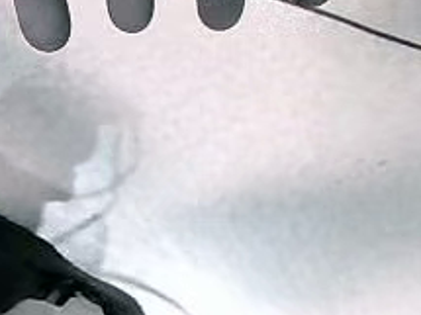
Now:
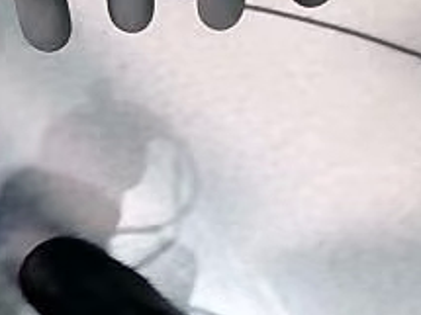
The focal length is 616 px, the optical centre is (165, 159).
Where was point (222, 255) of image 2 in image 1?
[124, 214]
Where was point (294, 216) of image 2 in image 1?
[195, 172]
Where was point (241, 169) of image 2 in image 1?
[141, 127]
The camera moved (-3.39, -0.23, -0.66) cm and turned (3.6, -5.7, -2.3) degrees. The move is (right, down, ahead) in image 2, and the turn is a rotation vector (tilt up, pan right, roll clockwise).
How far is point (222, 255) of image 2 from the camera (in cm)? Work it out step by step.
In image 1: (124, 214)
Lens distortion: small
Without the rotation = (124, 214) rotated by (-3.6, 5.7, 2.3) degrees = (182, 253)
Parallax in x = 182 - 222 = -40 px
Pixels from centre = 182 - 165 = 17 px
Depth = (focal length × move right - pixels from centre × move ahead) / parallax = (616 × (-3.39) - 17 × (-0.66)) / (-40) = (-2088.24 - (-11.22)) / (-40) = -2077.02 / (-40) = 51.9 cm
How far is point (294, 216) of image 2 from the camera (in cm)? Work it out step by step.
In image 1: (195, 172)
Lens distortion: small
Without the rotation = (195, 172) rotated by (-3.6, 5.7, 2.3) degrees = (256, 214)
Parallax in x = 256 - 294 = -38 px
Pixels from centre = 256 - 165 = 91 px
Depth = (focal length × move right - pixels from centre × move ahead) / parallax = (616 × (-3.39) - 91 × (-0.66)) / (-38) = (-2088.24 - (-60.06)) / (-38) = -2028.18 / (-38) = 53.4 cm
